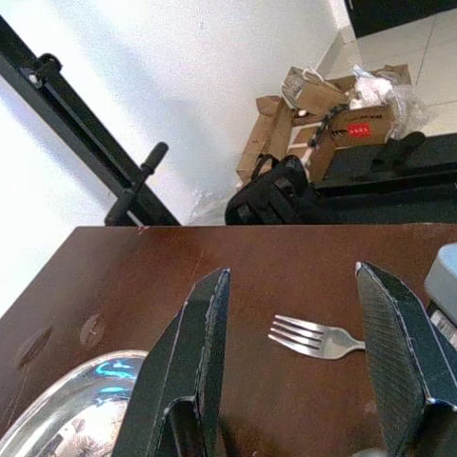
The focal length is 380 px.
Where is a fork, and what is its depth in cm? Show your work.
Location: (318, 338)
Edge pixels: (313, 357), (320, 324)
Size in pixels = sqrt((320 - 313)**2 + (357 - 324)**2) = 34 px
Real size ~ 2.3 cm
Depth = focal length * real size / size in pixels = 380 * 2.3 / 34 = 25.7 cm
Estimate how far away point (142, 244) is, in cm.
43.7
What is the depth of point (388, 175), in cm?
101.9
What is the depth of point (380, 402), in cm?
8.7
